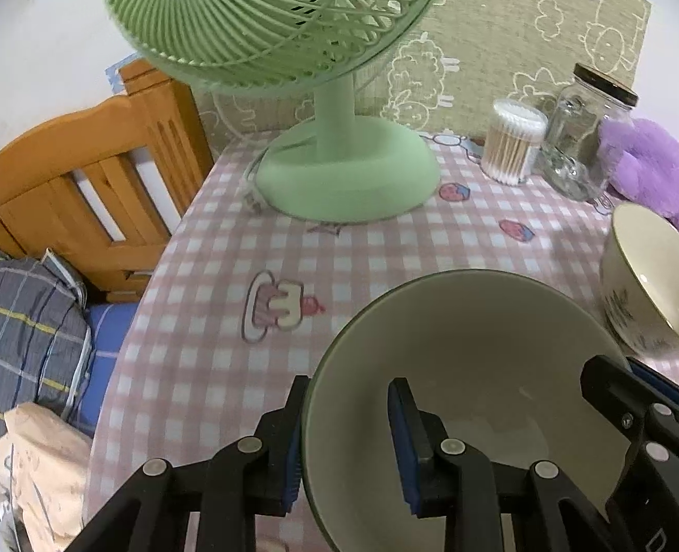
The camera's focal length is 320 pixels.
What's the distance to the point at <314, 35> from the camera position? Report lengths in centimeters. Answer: 11.8cm.
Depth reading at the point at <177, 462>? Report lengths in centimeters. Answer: 14.0cm.
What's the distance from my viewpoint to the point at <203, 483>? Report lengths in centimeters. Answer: 6.3cm.
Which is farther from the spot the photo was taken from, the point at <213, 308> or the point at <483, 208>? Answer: The point at <483, 208>.
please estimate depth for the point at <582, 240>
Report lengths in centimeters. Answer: 23.0cm.
